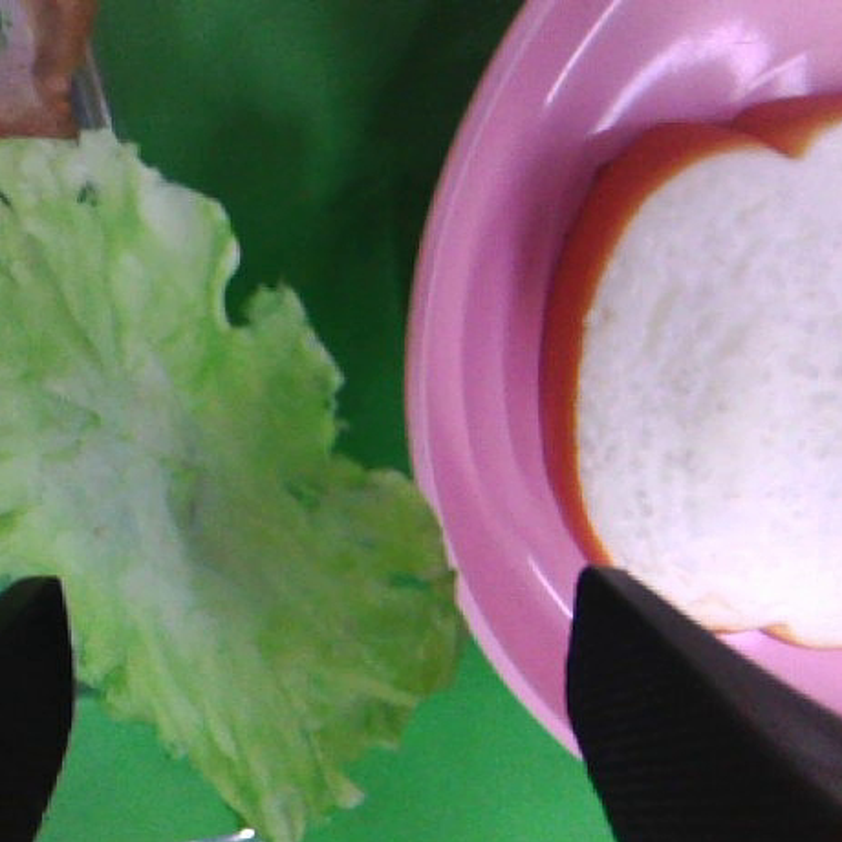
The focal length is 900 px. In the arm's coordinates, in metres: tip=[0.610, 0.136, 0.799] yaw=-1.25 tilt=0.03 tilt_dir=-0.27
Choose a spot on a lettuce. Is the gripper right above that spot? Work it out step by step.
Lettuce: at (140, 438)
Spot straight below the gripper: (315, 636)
Offset right in the image: about -0.025 m
Offset up in the image: about 0.021 m
Image right, in the arm's axes = (cos(yaw), sin(yaw)) = (cos(-1.25), sin(-1.25)) = (0.315, -0.949)
Image up, in the arm's axes = (-sin(yaw), cos(yaw)) = (0.949, 0.315)
Move = offset right * image right + offset up * image up = -0.025 * (0.315, -0.949) + 0.021 * (0.949, 0.315) = (0.012, 0.030) m
Target = tip + move = (0.610, 0.136) + (0.012, 0.030) = (0.622, 0.166) m
Distance to move = sqrt(0.012^2 + 0.030^2) = 0.032 m
Lined up (within 0.02 m)? 0.032 >= 0.02, so no
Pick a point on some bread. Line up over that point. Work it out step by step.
Bread: at (725, 365)
Spot straight below the gripper: (315, 636)
Offset right in the image: about 0.072 m
Offset up in the image: about 0.026 m
Image right, in the arm's axes = (cos(yaw), sin(yaw)) = (cos(-1.25), sin(-1.25)) = (0.315, -0.949)
Image up, in the arm's axes = (-sin(yaw), cos(yaw)) = (0.949, 0.315)
Move = offset right * image right + offset up * image up = 0.072 * (0.315, -0.949) + 0.026 * (0.949, 0.315) = (0.047, -0.060) m
Target = tip + move = (0.610, 0.136) + (0.047, -0.060) = (0.657, 0.076) m
Distance to move = sqrt(0.047^2 + (-0.060)^2) = 0.076 m
Lined up before the move (within 0.02 m)? 0.076 >= 0.02, so no
